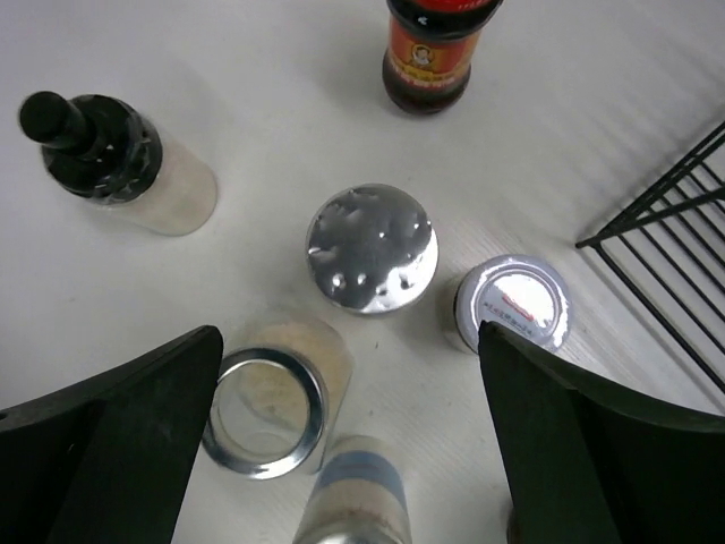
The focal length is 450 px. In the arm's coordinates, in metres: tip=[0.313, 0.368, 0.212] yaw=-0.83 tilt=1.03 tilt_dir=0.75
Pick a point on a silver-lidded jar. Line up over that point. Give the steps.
Silver-lidded jar: at (370, 237)
Where the gripper would land: (360, 339)
Error right in the image: about 0.007 m
Error up in the image: about 0.040 m
Image right, in the arm's axes = (cos(yaw), sin(yaw)) = (cos(-0.83), sin(-0.83)) = (0.675, -0.738)
Image up, in the arm's axes = (-sin(yaw), cos(yaw)) = (0.738, 0.675)
Move = error right * image right + error up * image up = 0.007 * (0.675, -0.738) + 0.040 * (0.738, 0.675) = (0.034, 0.022) m
New position = tip + move = (0.313, 0.368) + (0.034, 0.022) = (0.347, 0.390) m
Length of the move = sqrt(0.034^2 + 0.022^2) = 0.040 m
Lined up before the move (within 0.02 m)? 0.040 >= 0.02, so no
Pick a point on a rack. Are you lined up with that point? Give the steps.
Rack: at (663, 246)
Where the gripper would land: (360, 339)
Error right in the image: about 0.224 m
Error up in the image: about 0.066 m
Image right, in the arm's axes = (cos(yaw), sin(yaw)) = (cos(-0.83), sin(-0.83)) = (0.675, -0.738)
Image up, in the arm's axes = (-sin(yaw), cos(yaw)) = (0.738, 0.675)
Move = error right * image right + error up * image up = 0.224 * (0.675, -0.738) + 0.066 * (0.738, 0.675) = (0.200, -0.121) m
New position = tip + move = (0.313, 0.368) + (0.200, -0.121) = (0.513, 0.247) m
Length of the move = sqrt(0.200^2 + (-0.121)^2) = 0.234 m
Lined up (within 0.02 m)? 0.234 >= 0.02, so no
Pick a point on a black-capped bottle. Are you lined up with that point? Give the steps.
Black-capped bottle: at (107, 155)
Where the gripper would land: (360, 339)
Error right in the image: about -0.129 m
Error up in the image: about 0.093 m
Image right, in the arm's axes = (cos(yaw), sin(yaw)) = (cos(-0.83), sin(-0.83)) = (0.675, -0.738)
Image up, in the arm's axes = (-sin(yaw), cos(yaw)) = (0.738, 0.675)
Move = error right * image right + error up * image up = -0.129 * (0.675, -0.738) + 0.093 * (0.738, 0.675) = (-0.018, 0.158) m
New position = tip + move = (0.313, 0.368) + (-0.018, 0.158) = (0.295, 0.526) m
Length of the move = sqrt((-0.018)^2 + 0.158^2) = 0.159 m
Lined up (within 0.02 m)? 0.159 >= 0.02, so no
